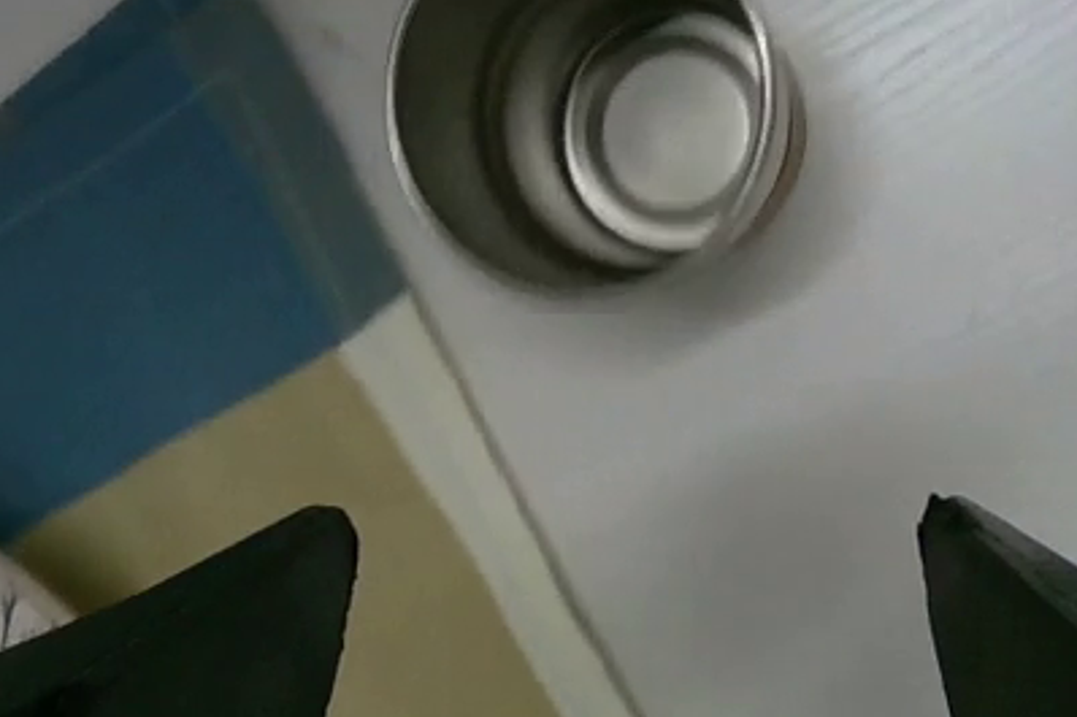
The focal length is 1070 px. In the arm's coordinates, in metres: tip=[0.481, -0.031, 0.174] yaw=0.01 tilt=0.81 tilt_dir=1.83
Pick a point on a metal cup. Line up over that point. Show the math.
Metal cup: at (593, 101)
Spot straight below the gripper: (792, 409)
Gap right in the image ≈ -0.051 m
Gap up in the image ≈ 0.082 m
Image right, in the arm's axes = (cos(yaw), sin(yaw)) = (cos(0.01), sin(0.01)) = (1.000, 0.010)
Image up, in the arm's axes = (-sin(yaw), cos(yaw)) = (-0.010, 1.000)
Move = gap right × image right + gap up × image up = -0.051 × (1.000, 0.010) + 0.082 × (-0.010, 1.000) = (-0.052, 0.081) m
Goal = tip + move = (0.481, -0.031) + (-0.052, 0.081) = (0.429, 0.050) m
Distance to move = √((-0.052)² + 0.081²) = 0.096 m
Lined up before moving (within 0.02 m)? 0.096 ≥ 0.02, so no
